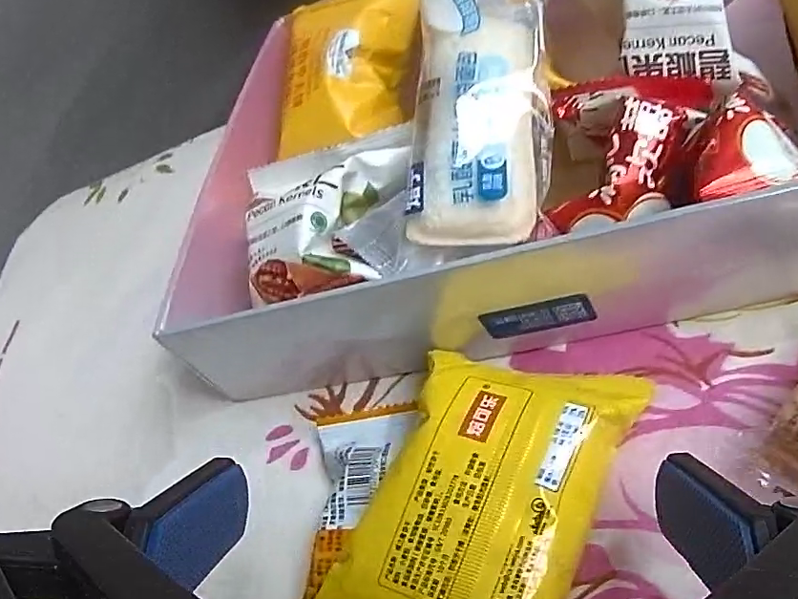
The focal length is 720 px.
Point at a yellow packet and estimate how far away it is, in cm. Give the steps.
Pixel: (489, 513)
Opposite edges: (395, 460), (587, 541)
Size in the image = sqrt((587 - 395)^2 + (541 - 460)^2) = 208 px
Physical size ≈ 5.1 cm
Depth = focal length * physical size / size in the image = 720 * 5.1 / 208 = 17.7 cm
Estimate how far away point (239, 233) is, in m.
0.272
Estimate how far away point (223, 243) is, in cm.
26.2
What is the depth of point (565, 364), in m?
0.205
